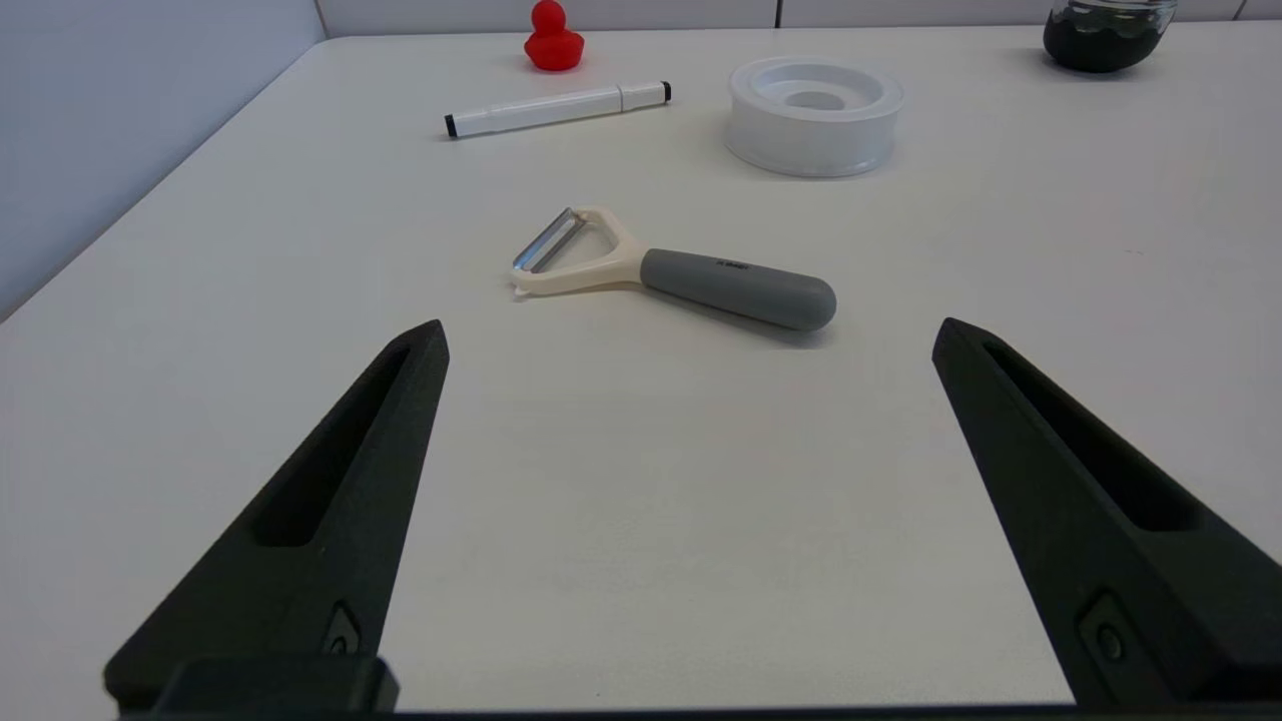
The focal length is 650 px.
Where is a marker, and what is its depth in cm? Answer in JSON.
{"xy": [509, 116], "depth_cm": 42.9}
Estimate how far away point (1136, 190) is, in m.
0.36
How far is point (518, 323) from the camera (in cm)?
28.2
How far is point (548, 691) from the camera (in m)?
0.17
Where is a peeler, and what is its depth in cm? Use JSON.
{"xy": [785, 298], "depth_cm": 26.4}
